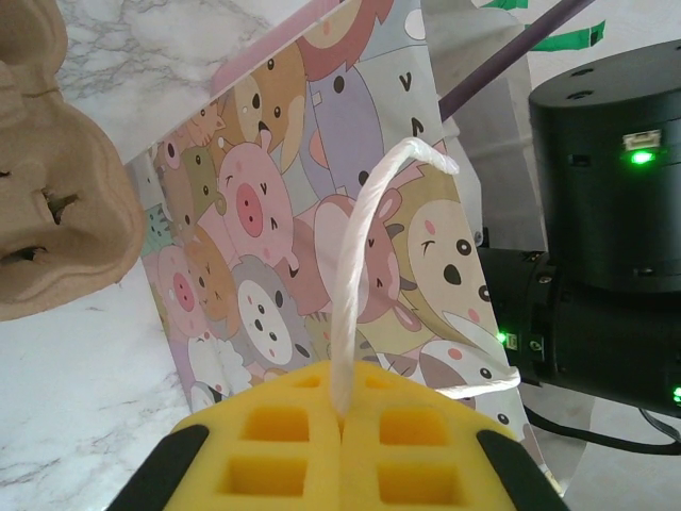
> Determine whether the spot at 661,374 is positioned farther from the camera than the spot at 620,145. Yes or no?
Yes
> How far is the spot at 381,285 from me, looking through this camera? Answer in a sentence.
From the lens, the spot at 381,285 is about 14.8 cm away.
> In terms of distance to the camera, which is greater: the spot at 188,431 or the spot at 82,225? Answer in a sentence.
Checking the spot at 188,431 against the spot at 82,225, the farther from the camera turns out to be the spot at 82,225.
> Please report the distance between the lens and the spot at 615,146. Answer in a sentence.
From the viewpoint of this photo, the spot at 615,146 is 10.6 cm away.
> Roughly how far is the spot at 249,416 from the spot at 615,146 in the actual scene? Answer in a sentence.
The spot at 615,146 lies at a distance from the spot at 249,416 of about 10.8 cm.
